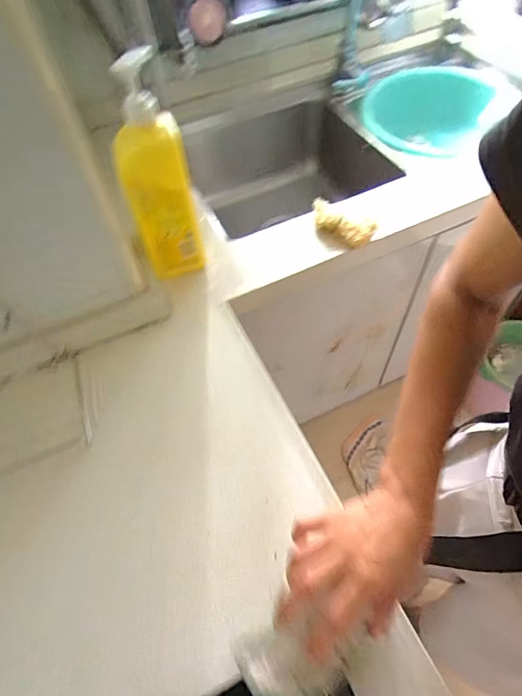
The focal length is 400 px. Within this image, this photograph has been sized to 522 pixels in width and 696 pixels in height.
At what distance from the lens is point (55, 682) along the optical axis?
365mm

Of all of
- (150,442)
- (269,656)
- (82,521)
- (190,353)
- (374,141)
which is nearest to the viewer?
(269,656)

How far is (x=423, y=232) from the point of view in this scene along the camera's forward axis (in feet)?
2.274

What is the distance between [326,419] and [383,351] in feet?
1.007

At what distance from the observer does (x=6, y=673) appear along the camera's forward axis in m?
0.371

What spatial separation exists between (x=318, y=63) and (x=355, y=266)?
0.646m

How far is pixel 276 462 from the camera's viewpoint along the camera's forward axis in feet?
1.563

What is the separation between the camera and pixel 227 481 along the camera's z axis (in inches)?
18.66

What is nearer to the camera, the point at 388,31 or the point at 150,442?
the point at 150,442

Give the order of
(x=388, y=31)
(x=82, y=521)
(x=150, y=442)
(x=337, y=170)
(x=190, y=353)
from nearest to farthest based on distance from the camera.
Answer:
(x=82, y=521) < (x=150, y=442) < (x=190, y=353) < (x=388, y=31) < (x=337, y=170)

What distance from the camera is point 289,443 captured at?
483 mm

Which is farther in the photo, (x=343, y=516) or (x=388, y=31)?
(x=388, y=31)

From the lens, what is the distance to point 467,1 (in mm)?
1084

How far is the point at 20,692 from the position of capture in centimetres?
36.2

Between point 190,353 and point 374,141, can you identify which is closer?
point 190,353

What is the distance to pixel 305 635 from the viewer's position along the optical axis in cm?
32.9

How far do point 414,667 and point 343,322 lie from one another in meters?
0.612

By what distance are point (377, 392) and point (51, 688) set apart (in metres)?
1.113

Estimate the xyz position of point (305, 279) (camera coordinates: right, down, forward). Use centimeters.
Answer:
(7.2, -11.1, 64.8)

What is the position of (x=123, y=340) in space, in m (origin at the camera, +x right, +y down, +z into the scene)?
(-0.193, -0.011, 0.563)

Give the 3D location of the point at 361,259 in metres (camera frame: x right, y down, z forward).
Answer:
(0.170, -0.150, 0.680)

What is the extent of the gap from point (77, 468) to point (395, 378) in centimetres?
104.4

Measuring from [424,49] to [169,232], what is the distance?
3.010ft
